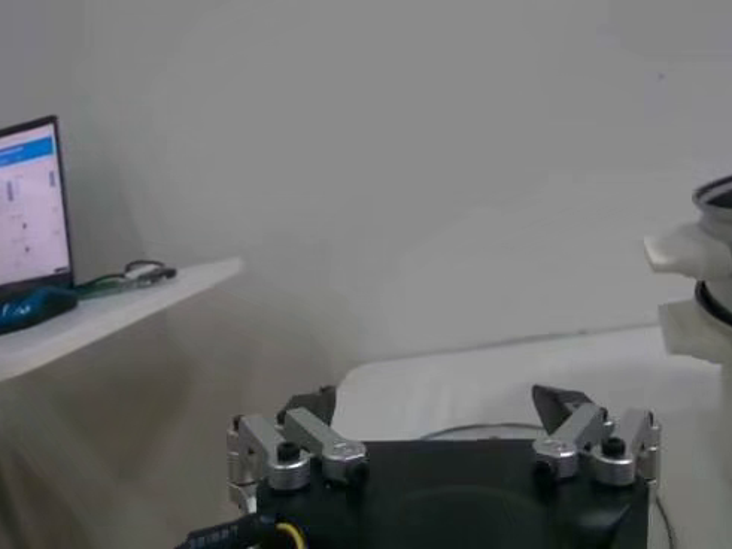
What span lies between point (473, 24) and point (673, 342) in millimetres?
485

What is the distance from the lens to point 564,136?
24.56 inches

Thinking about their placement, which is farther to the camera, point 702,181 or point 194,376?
point 194,376

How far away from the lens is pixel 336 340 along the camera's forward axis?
0.791 meters

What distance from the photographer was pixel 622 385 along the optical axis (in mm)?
519

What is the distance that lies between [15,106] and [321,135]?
1.738 ft

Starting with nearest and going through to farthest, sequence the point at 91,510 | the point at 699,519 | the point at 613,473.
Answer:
1. the point at 613,473
2. the point at 699,519
3. the point at 91,510

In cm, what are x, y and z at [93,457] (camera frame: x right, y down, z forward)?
(-53.1, 35.7, 99.7)

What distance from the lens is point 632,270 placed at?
64.0 cm

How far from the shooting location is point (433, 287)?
72.5 cm

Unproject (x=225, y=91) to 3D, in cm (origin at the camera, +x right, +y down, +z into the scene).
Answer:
(-20.5, -26.9, 74.3)

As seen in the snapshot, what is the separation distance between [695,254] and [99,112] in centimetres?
85.2

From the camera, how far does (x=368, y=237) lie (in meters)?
0.734

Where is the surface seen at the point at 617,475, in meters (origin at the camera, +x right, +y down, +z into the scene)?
(0.078, 0.062, 0.144)

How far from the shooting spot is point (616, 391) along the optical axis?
20.14 inches

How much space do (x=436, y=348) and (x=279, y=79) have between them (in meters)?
0.456

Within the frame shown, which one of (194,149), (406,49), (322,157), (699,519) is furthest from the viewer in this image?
(194,149)

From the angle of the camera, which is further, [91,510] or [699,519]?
[91,510]

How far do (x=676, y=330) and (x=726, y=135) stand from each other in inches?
15.57

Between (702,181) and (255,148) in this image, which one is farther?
(255,148)

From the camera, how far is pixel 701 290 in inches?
13.23

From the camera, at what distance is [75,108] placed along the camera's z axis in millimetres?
821

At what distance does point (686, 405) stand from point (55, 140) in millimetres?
890
